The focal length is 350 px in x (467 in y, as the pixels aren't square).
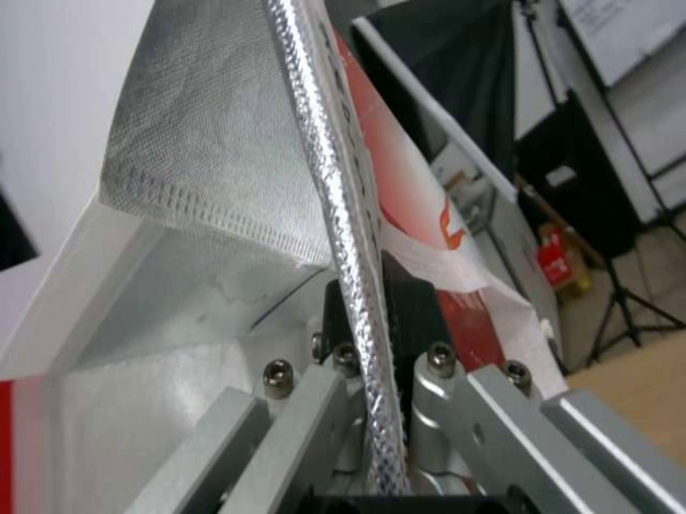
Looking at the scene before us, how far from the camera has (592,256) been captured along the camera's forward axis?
7.442 feet

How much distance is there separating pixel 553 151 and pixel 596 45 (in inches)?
19.85

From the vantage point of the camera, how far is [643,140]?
6.759ft

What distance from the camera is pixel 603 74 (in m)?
1.829

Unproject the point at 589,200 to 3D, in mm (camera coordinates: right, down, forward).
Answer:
(1557, -272, 2200)

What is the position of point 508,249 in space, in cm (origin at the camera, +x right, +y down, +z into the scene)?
(88.6, -3.3, 188.6)

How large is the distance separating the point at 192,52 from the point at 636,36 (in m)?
2.341

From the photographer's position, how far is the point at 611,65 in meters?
1.805

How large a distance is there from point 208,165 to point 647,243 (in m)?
2.825

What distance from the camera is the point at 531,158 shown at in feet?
7.358

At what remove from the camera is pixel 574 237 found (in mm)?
2297

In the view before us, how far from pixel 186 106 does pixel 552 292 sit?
2.465m

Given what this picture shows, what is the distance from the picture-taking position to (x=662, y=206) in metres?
2.103

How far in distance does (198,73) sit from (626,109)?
2648mm

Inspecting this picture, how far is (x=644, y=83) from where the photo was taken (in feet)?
6.504

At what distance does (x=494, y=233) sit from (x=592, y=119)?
3.051ft

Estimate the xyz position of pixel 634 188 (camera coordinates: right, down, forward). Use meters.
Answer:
(1.780, -0.319, 2.121)

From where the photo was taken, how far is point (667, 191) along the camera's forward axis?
6.798 feet
